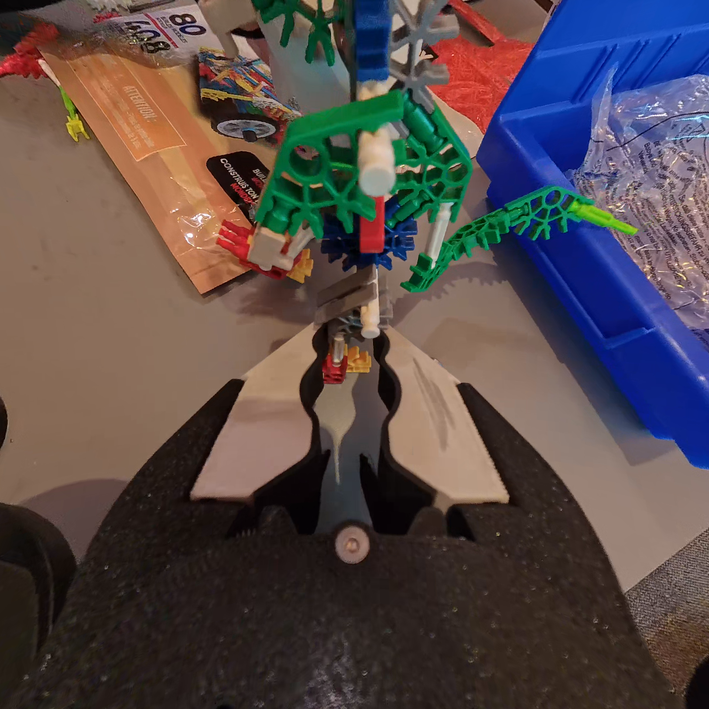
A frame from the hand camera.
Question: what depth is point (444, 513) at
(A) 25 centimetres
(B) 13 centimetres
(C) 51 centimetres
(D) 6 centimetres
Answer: (D)

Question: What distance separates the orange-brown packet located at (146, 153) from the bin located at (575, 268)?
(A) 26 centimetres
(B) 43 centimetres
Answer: (A)

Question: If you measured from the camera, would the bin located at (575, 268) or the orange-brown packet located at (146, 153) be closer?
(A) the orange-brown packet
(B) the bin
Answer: (B)

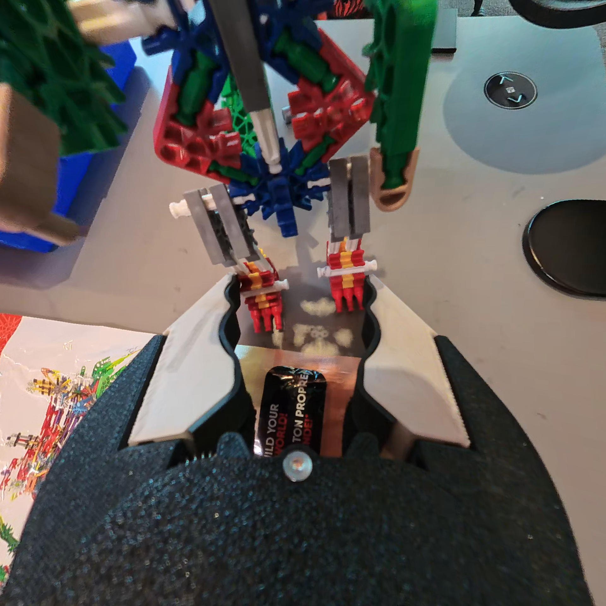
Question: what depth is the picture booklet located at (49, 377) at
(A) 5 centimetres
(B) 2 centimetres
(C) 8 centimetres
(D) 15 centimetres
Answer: (D)

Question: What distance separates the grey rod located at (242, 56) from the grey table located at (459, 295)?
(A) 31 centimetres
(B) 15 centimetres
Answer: (B)

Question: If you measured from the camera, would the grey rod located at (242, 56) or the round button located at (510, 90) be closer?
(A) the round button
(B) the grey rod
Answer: (B)

